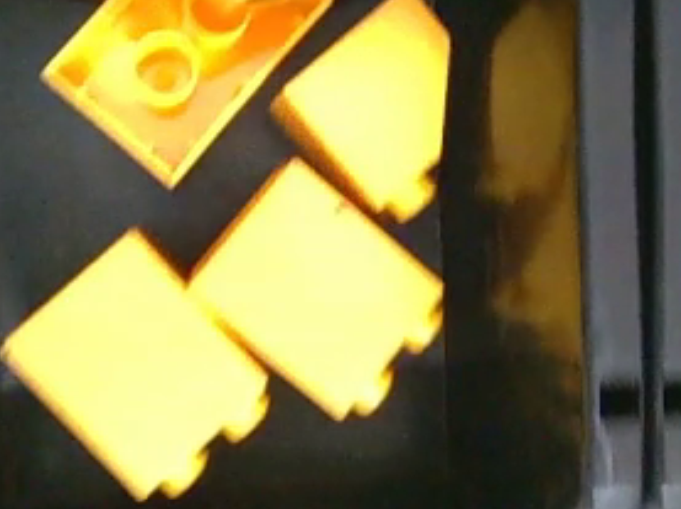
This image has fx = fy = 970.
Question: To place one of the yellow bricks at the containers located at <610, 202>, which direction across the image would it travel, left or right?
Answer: Right

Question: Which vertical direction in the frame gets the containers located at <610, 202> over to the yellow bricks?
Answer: Down

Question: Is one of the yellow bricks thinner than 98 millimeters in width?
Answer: Yes

